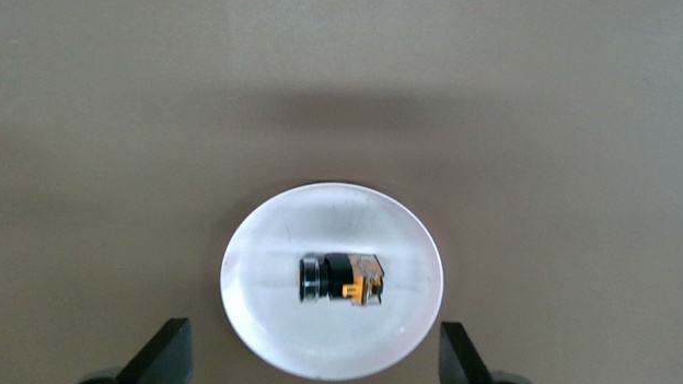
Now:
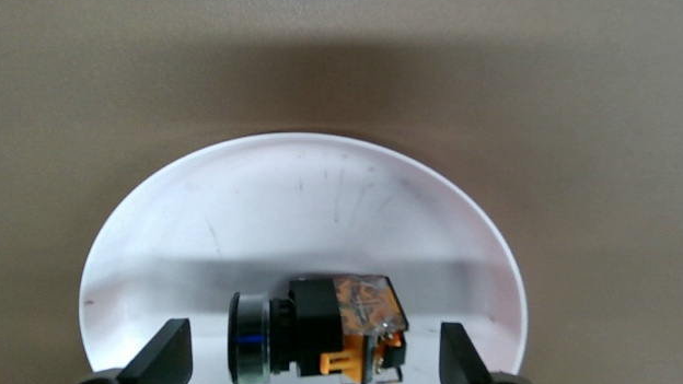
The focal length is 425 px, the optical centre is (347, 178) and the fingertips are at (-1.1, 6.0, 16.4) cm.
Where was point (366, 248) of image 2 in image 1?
[364, 239]
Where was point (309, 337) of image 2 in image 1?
[337, 278]
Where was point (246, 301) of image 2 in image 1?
[307, 262]
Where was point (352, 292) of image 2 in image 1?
[357, 260]
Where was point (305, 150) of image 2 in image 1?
[336, 190]
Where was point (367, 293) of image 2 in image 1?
[364, 261]
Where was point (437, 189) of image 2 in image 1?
[401, 212]
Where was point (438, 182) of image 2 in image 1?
[400, 207]
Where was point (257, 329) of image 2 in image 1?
[313, 275]
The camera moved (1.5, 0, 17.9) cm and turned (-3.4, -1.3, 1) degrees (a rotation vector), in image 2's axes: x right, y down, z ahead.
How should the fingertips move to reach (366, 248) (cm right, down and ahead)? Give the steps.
Same point in image 1: (364, 239)
Lens distortion: small
Without the rotation = (364, 239) rotated by (3.4, 1.3, -1) degrees = (374, 213)
Parallax in y = 213 - 248 = -35 px
Pixels from centre = 213 - 178 = 35 px
Depth = (focal length * move down - pixels from centre * move ahead) / parallax = (425 * 0 - 35 * 17.9) / (-35) = (0 - 626.5) / (-35) = -626.5 / (-35) = 17.9 cm
Right of the camera = (x - centre x) * depth / focal length = (366 - 347) * 17.9 / 425 = 0.8 cm
Down from the camera = (y - centre y) * depth / focal length = (248 - 178) * 17.9 / 425 = 2.9 cm
Offset = (right, down, depth) - fingertips = (0.8, 2.9, 17.9) - (-1.1, 6.0, 16.4) = (1.9, -3.1, 1.5) cm
Between the fingers? no
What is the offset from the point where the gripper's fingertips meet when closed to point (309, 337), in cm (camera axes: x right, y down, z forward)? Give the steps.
Same point in image 1: (337, 278)
Lens distortion: small
Without the rotation = (337, 278) rotated by (3.4, 1.3, -1) degrees = (348, 252)
Parallax in y = 252 - 337 = -85 px
Pixels from centre = 252 - 178 = 74 px
Depth = (focal length * move down - pixels from centre * move ahead) / parallax = (425 * 0 - 74 * 17.9) / (-85) = (0 - 1324.6) / (-85) = -1324.6 / (-85) = 15.6 cm
Right of the camera = (x - centre x) * depth / focal length = (309 - 347) * 15.6 / 425 = -1.4 cm
Down from the camera = (y - centre y) * depth / focal length = (337 - 178) * 15.6 / 425 = 5.8 cm
Offset = (right, down, depth) - fingertips = (-1.4, 5.8, 15.6) - (-1.1, 6.0, 16.4) = (-0.3, -0.2, -0.8) cm
Between the fingers? yes
